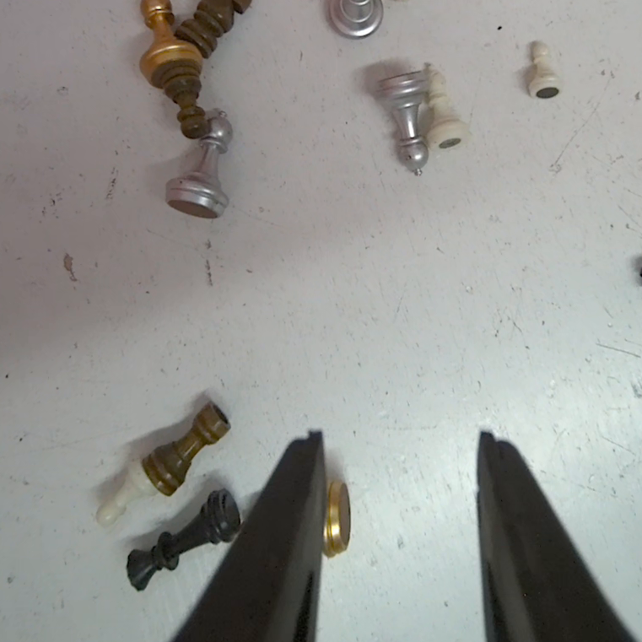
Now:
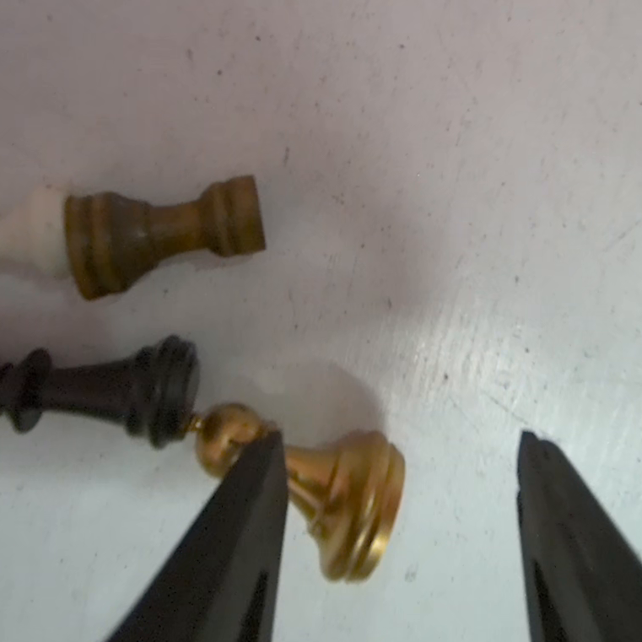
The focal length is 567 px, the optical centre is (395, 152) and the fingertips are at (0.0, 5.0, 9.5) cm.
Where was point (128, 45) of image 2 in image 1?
[136, 384]
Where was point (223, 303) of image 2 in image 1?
[230, 464]
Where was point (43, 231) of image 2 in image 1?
[139, 479]
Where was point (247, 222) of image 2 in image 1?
[217, 424]
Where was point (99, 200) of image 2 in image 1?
[153, 453]
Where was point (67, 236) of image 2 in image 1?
[148, 476]
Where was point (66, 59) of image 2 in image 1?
[116, 406]
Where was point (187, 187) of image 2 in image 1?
[186, 424]
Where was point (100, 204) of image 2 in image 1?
[154, 455]
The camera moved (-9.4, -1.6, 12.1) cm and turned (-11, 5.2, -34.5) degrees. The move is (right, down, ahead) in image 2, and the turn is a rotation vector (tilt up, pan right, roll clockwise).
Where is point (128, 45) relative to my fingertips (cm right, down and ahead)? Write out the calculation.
Match in image 1: (136, 384)
Lens distortion: small, but non-square pixels can throw off triangulation
Depth by eye ~ 10.1 cm
Right of the camera = (x - centre x) * depth / focal length = (128 - 395) * 10.1 / 567 = -4.8 cm
Down from the camera = (y - centre y) * depth / focal length = (45 - 152) * 10.1 / 567 = -1.9 cm
Offset = (right, down, depth) - fingertips = (-4.8, -1.9, 10.1) - (0.0, 5.0, 9.5) = (-4.8, -6.9, 0.6) cm
Between the fingers? no
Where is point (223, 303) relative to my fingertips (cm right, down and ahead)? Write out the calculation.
Match in image 1: (230, 464)
Lens distortion: small, but non-square pixels can throw off triangulation
Depth by eye ~ 11.3 cm
Right of the camera ~ -3.4 cm
Down from the camera ~ 2.8 cm
Offset = (right, down, depth) - fingertips = (-3.4, 2.8, 11.3) - (0.0, 5.0, 9.5) = (-3.4, -2.2, 1.8) cm
Between the fingers? no
